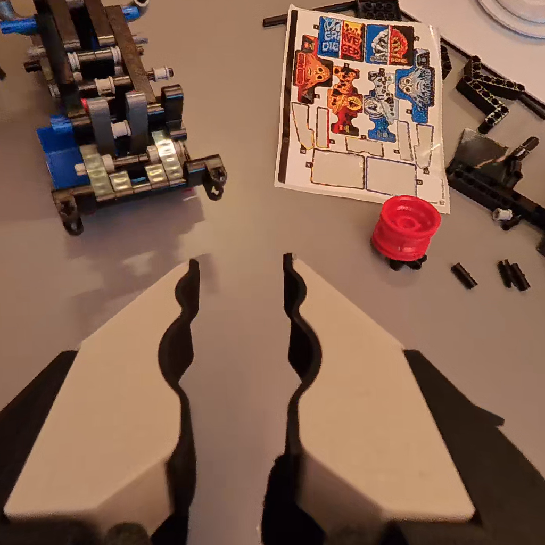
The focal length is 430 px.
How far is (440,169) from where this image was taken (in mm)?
282

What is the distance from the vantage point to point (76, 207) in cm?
17.8

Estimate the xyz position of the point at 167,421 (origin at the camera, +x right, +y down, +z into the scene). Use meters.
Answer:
(-0.019, 0.027, 0.073)

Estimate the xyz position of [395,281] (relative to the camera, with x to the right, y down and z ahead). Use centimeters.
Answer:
(6.7, 0.7, 24.5)

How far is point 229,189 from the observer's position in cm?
24.8

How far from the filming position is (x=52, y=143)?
0.651 feet

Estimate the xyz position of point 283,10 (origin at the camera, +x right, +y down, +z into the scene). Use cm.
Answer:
(0.5, -18.0, 31.7)

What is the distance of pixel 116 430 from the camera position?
0.232 feet

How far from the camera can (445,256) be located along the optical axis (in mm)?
258

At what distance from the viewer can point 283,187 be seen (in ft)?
0.840

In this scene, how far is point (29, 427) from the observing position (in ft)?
0.229

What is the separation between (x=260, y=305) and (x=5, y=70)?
20.5 centimetres

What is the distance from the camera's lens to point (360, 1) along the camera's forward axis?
0.325 meters
